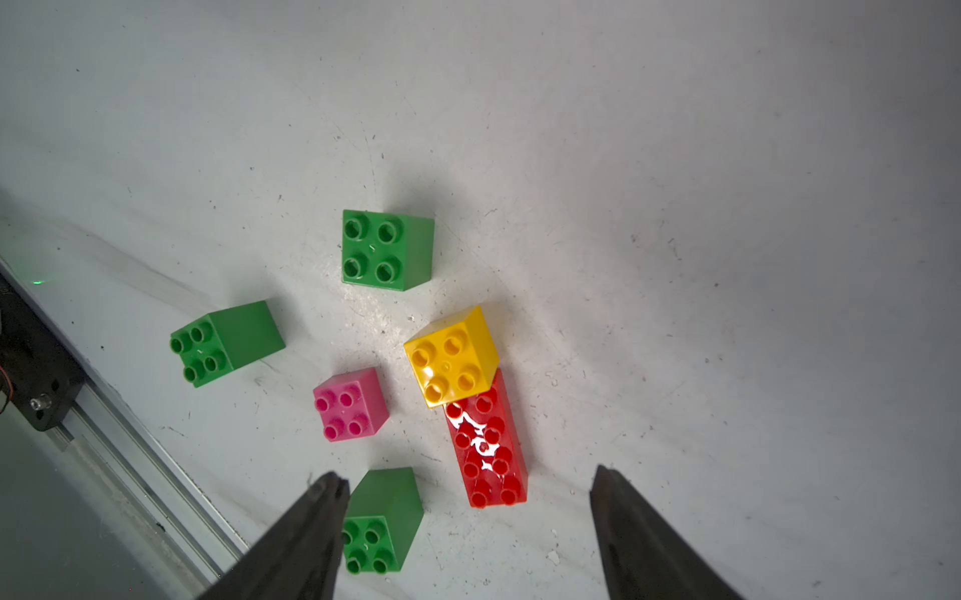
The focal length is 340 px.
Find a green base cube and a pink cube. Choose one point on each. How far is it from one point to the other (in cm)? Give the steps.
Green base cube: pixel (231, 336), depth ≈ 18.5 cm
Pink cube: pixel (348, 396), depth ≈ 19.0 cm
Offset across the image ≈ 7.0 cm
Depth offset = 19.0 - 18.5 = 0.5 cm
Distance = √(offset across the image² + depth offset²) = √(7.0² + 0.5²) = 7.0 cm
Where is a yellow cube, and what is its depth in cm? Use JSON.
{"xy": [452, 353], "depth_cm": 15.0}
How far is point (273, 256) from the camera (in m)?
0.207
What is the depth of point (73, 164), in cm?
23.0
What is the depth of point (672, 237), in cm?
16.0
